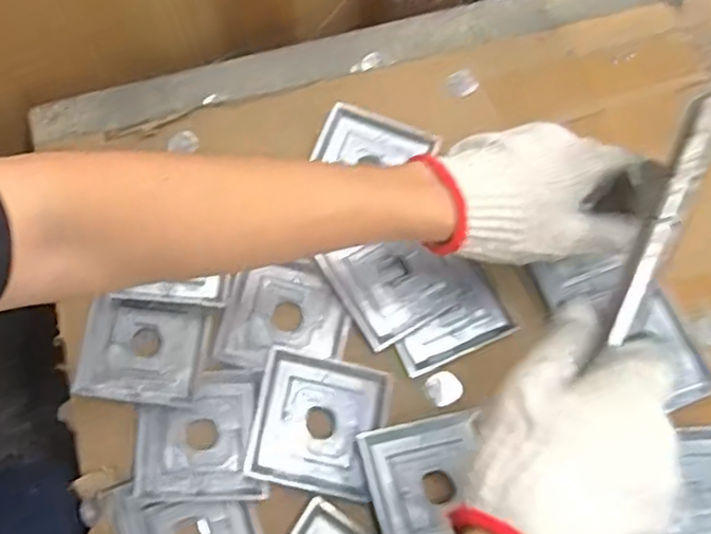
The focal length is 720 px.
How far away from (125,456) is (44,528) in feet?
0.290

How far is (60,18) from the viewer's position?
562 millimetres

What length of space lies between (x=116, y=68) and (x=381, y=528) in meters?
0.450

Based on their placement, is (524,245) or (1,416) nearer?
(524,245)

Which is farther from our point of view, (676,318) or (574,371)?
(676,318)

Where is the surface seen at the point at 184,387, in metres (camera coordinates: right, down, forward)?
(-0.123, 0.086, 0.502)

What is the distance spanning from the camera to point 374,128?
59.1 cm

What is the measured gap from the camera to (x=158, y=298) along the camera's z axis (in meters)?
0.517

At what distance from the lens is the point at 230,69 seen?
598 millimetres

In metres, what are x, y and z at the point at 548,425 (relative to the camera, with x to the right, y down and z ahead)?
(0.085, 0.071, 0.337)

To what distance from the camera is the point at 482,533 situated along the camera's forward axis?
32.5 centimetres

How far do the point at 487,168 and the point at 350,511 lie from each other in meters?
0.241

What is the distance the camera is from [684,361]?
545 millimetres

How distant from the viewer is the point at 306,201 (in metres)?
0.387

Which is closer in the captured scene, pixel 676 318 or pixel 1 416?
pixel 676 318

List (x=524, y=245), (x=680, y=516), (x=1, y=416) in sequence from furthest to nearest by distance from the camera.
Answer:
(x=1, y=416) > (x=680, y=516) > (x=524, y=245)

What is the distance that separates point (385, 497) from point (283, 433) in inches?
3.14

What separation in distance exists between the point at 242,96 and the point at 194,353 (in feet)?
0.725

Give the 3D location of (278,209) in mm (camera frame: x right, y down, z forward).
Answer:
(-42, -30, 379)

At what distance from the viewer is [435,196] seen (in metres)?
0.432

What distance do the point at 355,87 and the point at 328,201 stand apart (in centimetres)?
24.0

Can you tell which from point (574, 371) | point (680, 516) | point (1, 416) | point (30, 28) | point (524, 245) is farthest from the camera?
point (1, 416)

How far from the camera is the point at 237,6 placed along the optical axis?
2.115 ft
